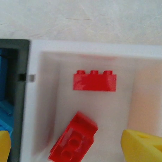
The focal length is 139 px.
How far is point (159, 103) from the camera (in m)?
0.107
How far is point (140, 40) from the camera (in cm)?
17.7
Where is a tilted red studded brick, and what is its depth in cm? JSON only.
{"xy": [73, 141], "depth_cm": 15.2}
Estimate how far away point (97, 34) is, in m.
0.187
